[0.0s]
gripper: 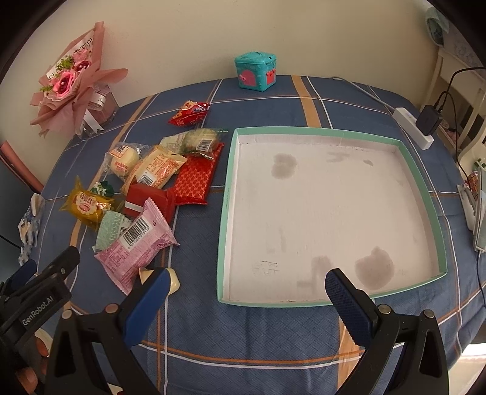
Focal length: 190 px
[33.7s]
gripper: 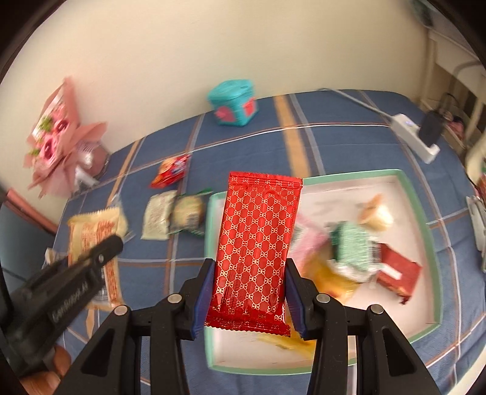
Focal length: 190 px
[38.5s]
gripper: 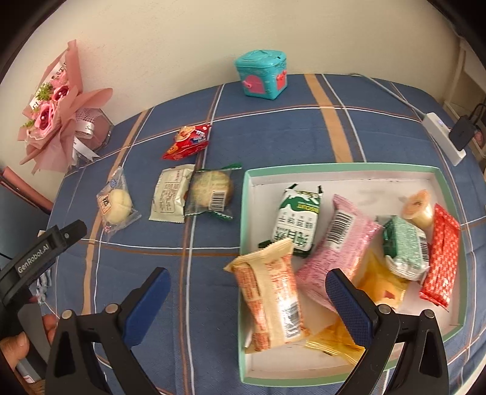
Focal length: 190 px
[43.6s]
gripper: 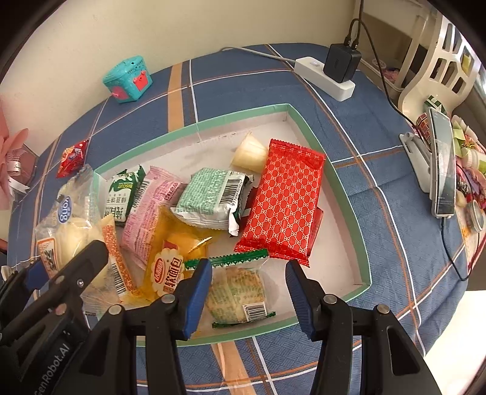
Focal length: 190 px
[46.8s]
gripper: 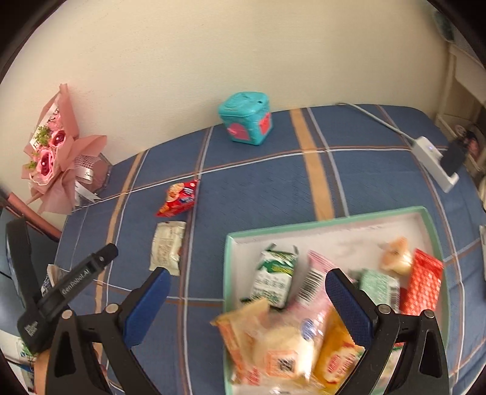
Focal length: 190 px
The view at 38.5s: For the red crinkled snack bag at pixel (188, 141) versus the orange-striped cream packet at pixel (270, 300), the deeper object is the red crinkled snack bag.
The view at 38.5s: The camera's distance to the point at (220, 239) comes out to 0.219 metres.
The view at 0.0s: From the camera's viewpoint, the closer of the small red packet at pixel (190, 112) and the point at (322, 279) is the point at (322, 279).
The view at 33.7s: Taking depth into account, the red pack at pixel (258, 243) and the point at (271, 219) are 0.018 metres apart.
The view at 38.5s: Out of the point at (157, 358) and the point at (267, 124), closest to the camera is the point at (157, 358).
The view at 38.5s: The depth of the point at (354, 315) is 0.066 metres.
